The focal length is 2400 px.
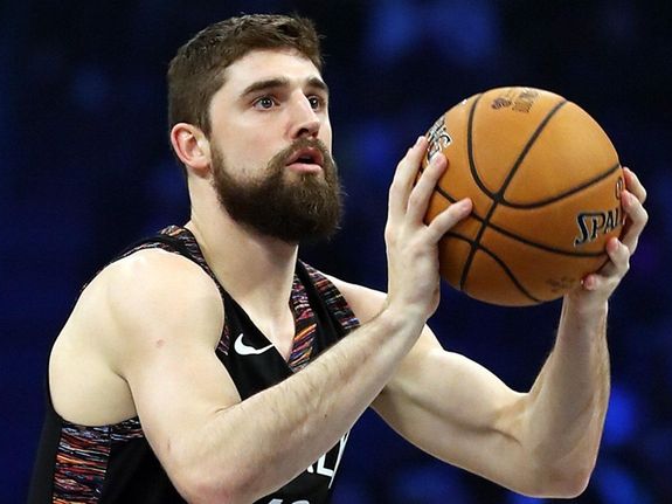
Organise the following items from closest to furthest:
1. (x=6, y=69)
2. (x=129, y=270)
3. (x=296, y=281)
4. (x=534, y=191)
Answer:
(x=534, y=191)
(x=129, y=270)
(x=296, y=281)
(x=6, y=69)

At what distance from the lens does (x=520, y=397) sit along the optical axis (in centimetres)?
633

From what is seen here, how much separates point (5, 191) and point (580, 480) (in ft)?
13.8

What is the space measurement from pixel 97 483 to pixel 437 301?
1.17 meters

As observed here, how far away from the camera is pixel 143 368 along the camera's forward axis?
17.2 ft

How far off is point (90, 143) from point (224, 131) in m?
3.76

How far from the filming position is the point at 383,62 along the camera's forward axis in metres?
10.6

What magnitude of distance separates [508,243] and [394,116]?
576cm

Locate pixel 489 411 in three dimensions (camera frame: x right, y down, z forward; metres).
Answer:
(0.41, 0.42, 6.41)

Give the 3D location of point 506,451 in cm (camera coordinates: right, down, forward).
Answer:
(45, 53, 635)

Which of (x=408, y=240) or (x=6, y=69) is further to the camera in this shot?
(x=6, y=69)

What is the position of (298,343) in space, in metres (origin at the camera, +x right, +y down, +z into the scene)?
(-0.10, 0.24, 6.35)

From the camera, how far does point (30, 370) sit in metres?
9.67

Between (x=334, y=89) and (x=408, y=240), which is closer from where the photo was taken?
(x=408, y=240)

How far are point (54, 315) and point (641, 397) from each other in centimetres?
250

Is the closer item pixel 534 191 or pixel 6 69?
pixel 534 191

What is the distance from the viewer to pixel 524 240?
4747 mm

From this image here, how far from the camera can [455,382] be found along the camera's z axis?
21.4 feet

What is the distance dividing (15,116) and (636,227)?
5.31 meters

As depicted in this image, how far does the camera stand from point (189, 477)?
191 inches

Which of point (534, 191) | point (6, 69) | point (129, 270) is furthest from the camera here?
point (6, 69)

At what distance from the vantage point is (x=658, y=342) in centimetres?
1030

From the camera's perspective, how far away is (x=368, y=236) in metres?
10.2
